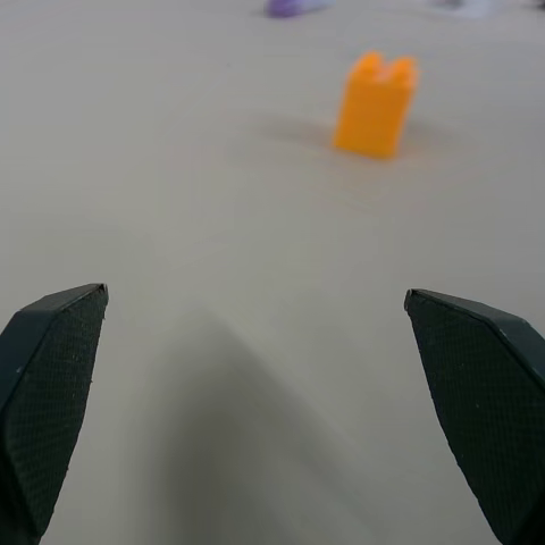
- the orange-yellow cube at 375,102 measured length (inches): 1.8
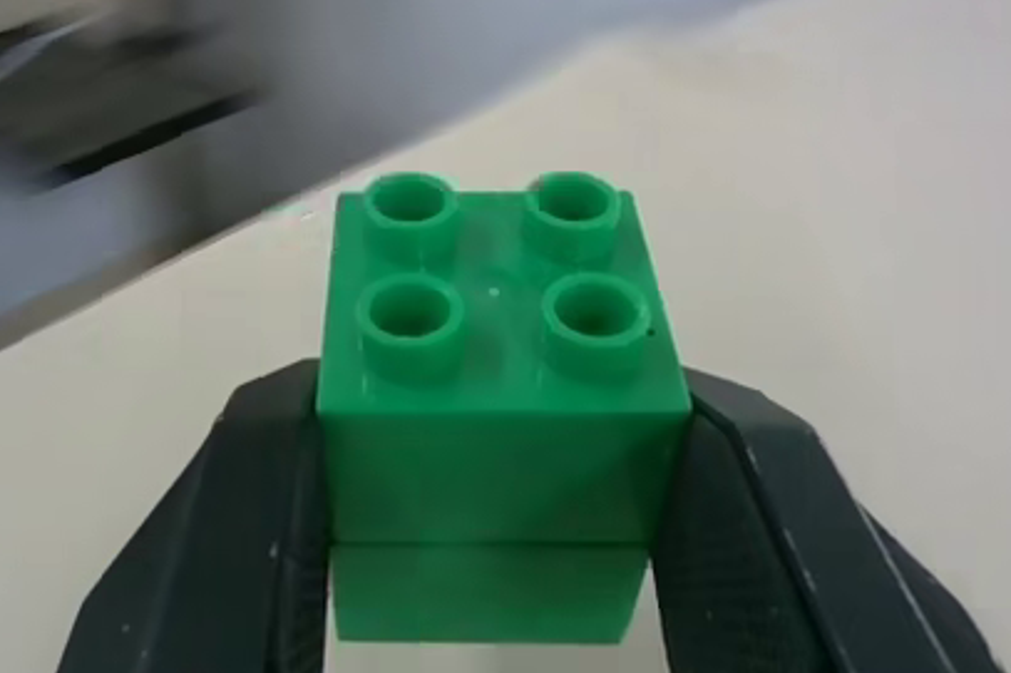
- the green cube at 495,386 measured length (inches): 1.8
